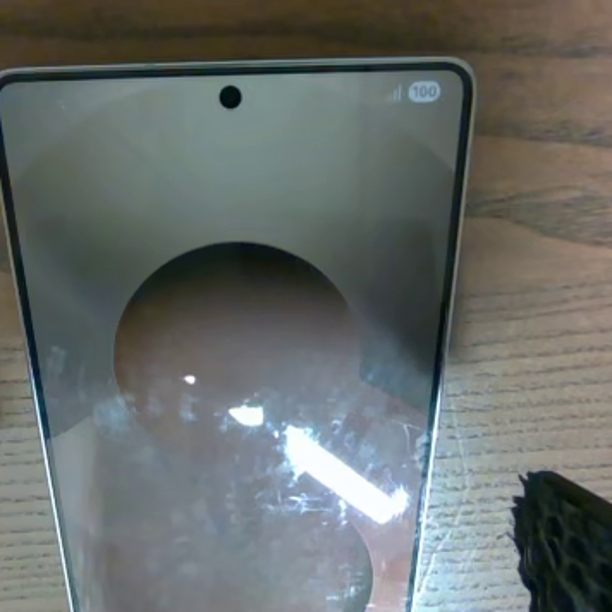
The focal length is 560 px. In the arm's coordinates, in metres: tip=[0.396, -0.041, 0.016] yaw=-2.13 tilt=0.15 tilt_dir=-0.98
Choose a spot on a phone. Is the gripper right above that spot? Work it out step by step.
Phone: pixel (232, 191)
Going straight down, the gripper lands at: (221, 455)
Error right in the image: about 0.001 m
Error up in the image: about 0.051 m
Image right, in the arm's axes = (cos(yaw), sin(yaw)) = (cos(-2.13), sin(-2.13)) = (-0.531, -0.848)
Image up, in the arm's axes = (-sin(yaw), cos(yaw)) = (0.848, -0.531)
Move = error right * image right + error up * image up = 0.001 * (-0.531, -0.848) + 0.051 * (0.848, -0.531) = (0.043, -0.028) m
Target = tip + move = (0.396, -0.041) + (0.043, -0.028) = (0.439, -0.069) m
Length of the move = sqrt(0.043^2 + (-0.028)^2) = 0.051 m
Lined up (within 0.02 m)? 0.051 >= 0.02, so no
